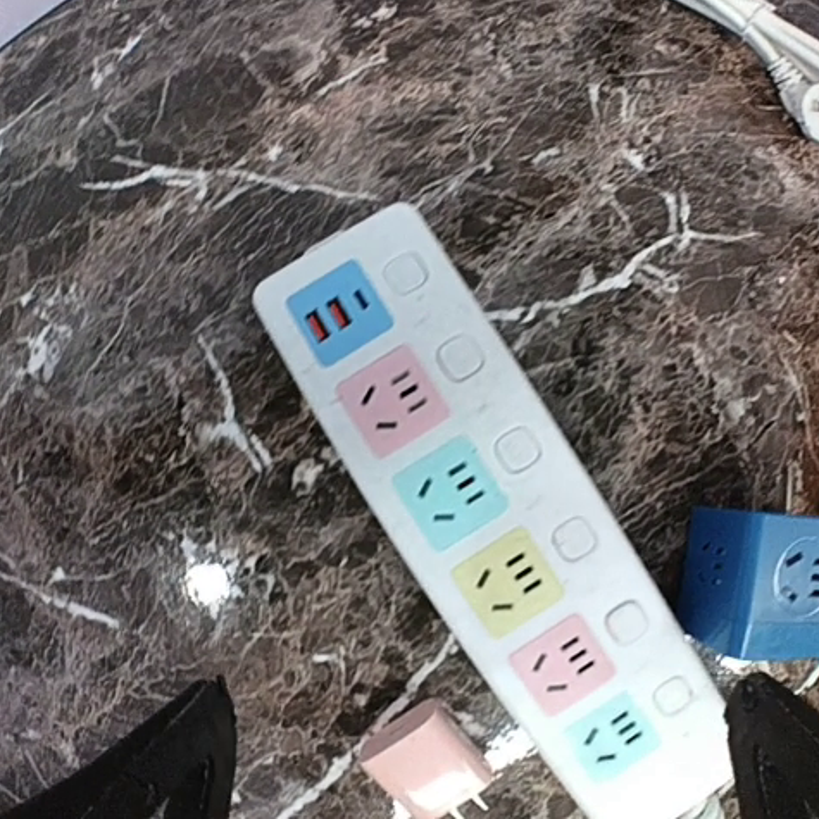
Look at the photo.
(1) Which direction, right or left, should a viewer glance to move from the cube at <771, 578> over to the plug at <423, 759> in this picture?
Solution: Left
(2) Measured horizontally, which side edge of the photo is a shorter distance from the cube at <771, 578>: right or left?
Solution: Right
